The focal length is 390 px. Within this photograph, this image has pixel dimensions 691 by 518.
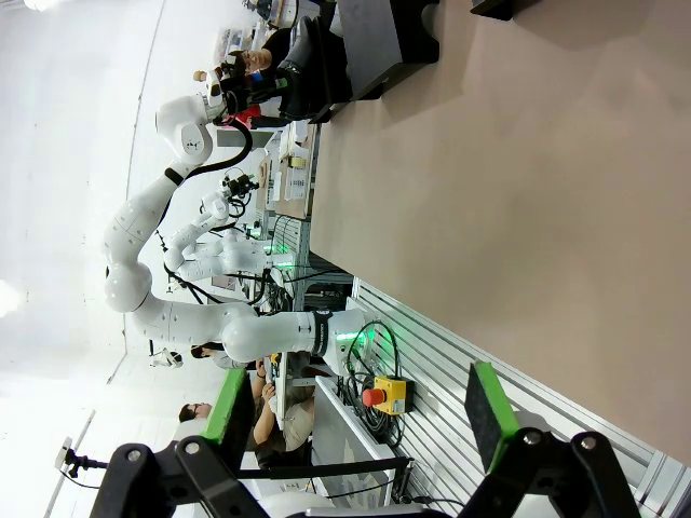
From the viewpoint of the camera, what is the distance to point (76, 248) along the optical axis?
4087mm

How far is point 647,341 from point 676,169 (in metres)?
0.13

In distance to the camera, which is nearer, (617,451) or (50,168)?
(617,451)

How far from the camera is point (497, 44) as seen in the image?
393 mm

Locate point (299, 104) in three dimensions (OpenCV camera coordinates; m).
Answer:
(-0.116, -0.403, 0.912)

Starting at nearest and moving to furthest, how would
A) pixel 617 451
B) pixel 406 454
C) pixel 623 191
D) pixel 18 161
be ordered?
pixel 623 191, pixel 617 451, pixel 406 454, pixel 18 161

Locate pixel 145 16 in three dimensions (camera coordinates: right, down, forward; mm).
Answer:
(-2811, -3492, 4160)

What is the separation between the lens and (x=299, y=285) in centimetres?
206.9

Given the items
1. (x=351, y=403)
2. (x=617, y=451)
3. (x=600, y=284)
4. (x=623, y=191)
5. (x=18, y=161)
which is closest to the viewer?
(x=623, y=191)

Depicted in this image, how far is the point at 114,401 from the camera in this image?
3.51 metres

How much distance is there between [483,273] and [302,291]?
66.91 inches

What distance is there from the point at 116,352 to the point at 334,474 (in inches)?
187.95

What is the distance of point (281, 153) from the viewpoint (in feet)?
7.95

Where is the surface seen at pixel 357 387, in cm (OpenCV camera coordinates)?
(3.0, 32.2, 100.5)

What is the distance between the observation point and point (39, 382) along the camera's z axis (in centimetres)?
346.5

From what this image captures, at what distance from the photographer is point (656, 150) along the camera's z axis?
0.22 m

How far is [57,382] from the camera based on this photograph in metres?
3.57

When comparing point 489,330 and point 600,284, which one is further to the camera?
point 489,330

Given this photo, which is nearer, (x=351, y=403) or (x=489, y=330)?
(x=489, y=330)

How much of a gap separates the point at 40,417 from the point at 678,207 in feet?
15.34

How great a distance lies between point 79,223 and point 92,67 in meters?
2.12

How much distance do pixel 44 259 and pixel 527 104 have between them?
5.37 metres

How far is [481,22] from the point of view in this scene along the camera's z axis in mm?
419
